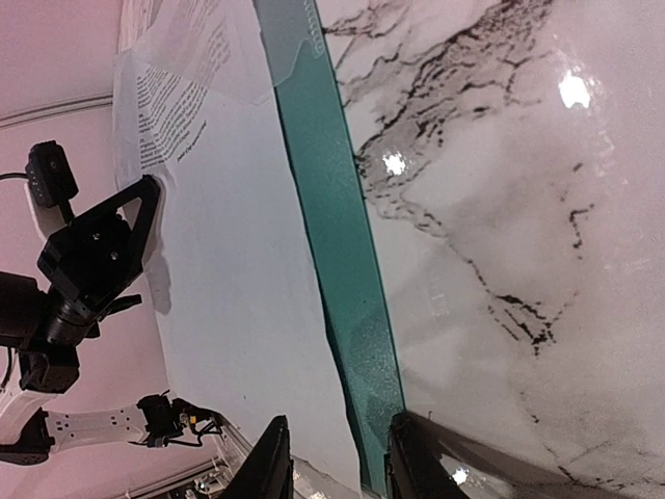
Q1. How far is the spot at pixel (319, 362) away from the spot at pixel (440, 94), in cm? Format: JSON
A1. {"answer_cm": 9.9}

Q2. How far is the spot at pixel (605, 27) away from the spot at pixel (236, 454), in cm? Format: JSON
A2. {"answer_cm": 66.8}

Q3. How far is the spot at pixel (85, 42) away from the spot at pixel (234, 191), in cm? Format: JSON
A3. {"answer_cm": 72.8}

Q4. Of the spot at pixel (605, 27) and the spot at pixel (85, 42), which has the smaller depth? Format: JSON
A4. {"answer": "spot at pixel (605, 27)"}

